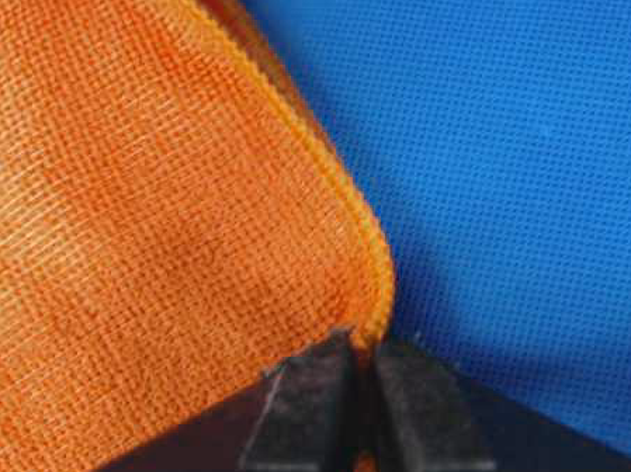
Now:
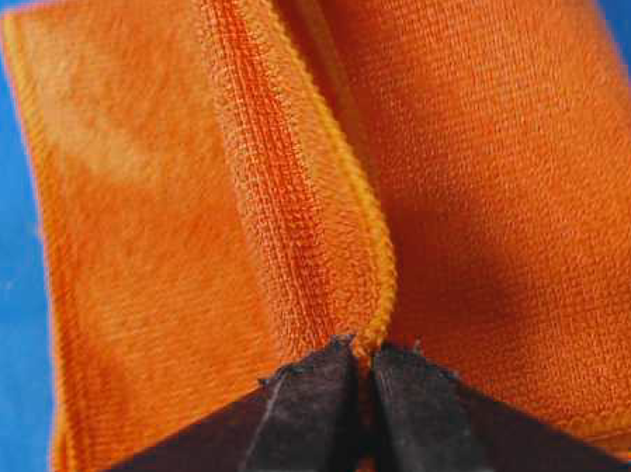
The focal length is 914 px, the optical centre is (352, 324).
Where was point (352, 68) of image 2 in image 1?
out of view
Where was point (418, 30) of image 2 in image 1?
out of view
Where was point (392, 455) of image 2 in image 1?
on the gripper
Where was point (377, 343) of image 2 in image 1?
moved
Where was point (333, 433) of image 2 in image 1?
on the gripper
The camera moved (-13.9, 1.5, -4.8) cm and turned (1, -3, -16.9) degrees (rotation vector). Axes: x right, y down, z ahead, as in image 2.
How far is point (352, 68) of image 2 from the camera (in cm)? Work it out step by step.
Match in image 1: out of view, so can't triangulate
Estimated depth ~ 20.7 cm
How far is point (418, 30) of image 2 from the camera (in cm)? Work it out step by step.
Match in image 1: out of view, so can't triangulate
Estimated depth ~ 20.5 cm
